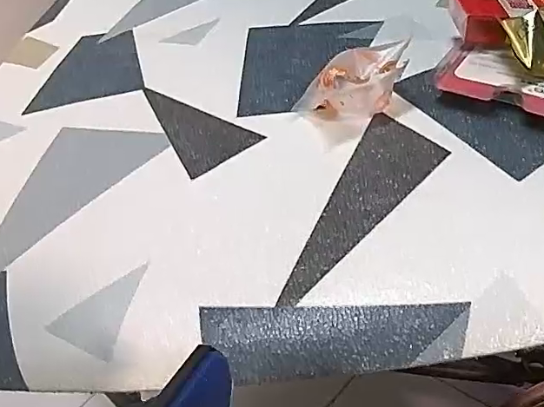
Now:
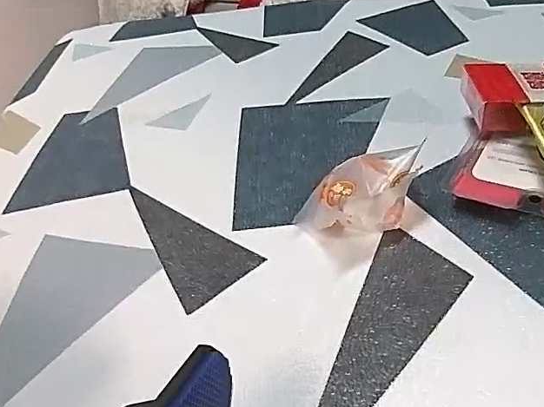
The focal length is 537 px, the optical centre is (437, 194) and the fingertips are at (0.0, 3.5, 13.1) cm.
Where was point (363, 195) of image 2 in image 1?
[355, 79]
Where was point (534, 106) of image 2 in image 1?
[512, 19]
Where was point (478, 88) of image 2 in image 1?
[463, 5]
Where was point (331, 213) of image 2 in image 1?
[326, 93]
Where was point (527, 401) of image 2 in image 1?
[495, 249]
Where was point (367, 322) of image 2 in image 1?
[353, 183]
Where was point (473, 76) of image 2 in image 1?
out of view
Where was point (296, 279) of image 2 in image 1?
[292, 152]
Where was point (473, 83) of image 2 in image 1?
[459, 3]
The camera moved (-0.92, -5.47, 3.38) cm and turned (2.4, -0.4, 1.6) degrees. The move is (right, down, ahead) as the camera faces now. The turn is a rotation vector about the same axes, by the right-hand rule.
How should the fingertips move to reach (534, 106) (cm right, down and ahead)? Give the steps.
Match in image 1: (512, 19)
Lens distortion: too large to triangulate
Depth ≈ 33.4 cm
Right of the camera = (x − centre x) × depth ÷ focal length = (534 − 437) × 33.4 ÷ 537 = 6.0 cm
Down from the camera = (y − centre y) × depth ÷ focal length = (106 − 194) × 33.4 ÷ 537 = -5.5 cm
Offset = (right, down, depth) − fingertips = (6.0, -5.5, 33.4) − (0.0, 3.5, 13.1) = (6.0, -9.0, 20.3) cm
Between the fingers? no
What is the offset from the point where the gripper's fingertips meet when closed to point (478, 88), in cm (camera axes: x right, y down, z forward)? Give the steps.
Match in image 1: (463, 5)
Lens distortion: too large to triangulate
Depth ≈ 35.3 cm
Right of the camera = (x − centre x) × depth ÷ focal length = (478 − 437) × 35.3 ÷ 537 = 2.7 cm
Down from the camera = (y − centre y) × depth ÷ focal length = (88 − 194) × 35.3 ÷ 537 = -7.0 cm
Offset = (right, down, depth) − fingertips = (2.7, -7.0, 35.3) − (0.0, 3.5, 13.1) = (2.7, -10.5, 22.2) cm
Between the fingers? no
